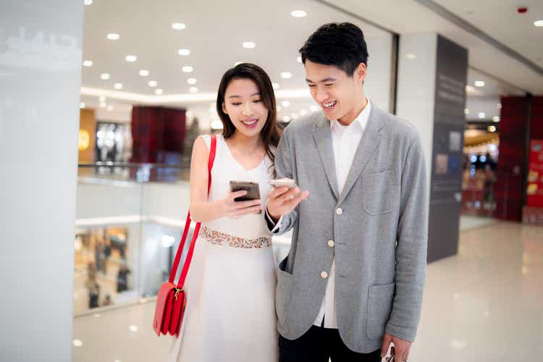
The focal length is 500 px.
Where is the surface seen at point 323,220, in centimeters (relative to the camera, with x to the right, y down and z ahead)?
(17, 13, 164)

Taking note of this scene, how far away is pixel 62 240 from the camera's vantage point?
244 centimetres

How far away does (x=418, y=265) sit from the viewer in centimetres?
159

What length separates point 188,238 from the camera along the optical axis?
8289 millimetres

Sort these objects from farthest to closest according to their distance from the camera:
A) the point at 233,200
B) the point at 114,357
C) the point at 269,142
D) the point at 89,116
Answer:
the point at 89,116 > the point at 114,357 > the point at 269,142 > the point at 233,200

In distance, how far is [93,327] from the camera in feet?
13.6

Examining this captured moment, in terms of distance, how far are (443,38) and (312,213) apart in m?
6.37

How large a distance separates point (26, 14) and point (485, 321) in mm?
4505

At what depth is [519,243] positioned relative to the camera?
31.7 feet

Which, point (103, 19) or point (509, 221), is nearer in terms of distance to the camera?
point (103, 19)

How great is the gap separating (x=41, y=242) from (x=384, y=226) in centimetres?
164

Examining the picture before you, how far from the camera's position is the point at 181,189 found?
23.8ft

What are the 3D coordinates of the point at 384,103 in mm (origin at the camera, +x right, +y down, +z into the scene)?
(1604, -1099, 7172)

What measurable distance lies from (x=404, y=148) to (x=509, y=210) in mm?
13608

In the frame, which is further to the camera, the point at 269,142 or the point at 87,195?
the point at 87,195

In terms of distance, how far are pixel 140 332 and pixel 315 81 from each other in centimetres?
315

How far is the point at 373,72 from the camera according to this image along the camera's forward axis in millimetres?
7141

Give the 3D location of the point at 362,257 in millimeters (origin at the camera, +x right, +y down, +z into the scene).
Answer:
(288, 242, 1593)

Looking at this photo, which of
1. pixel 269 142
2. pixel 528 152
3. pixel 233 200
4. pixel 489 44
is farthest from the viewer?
pixel 528 152

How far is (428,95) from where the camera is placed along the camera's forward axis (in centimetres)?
706

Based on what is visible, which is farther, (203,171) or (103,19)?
(103,19)

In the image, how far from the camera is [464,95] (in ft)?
26.5

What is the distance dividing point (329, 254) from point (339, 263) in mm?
45
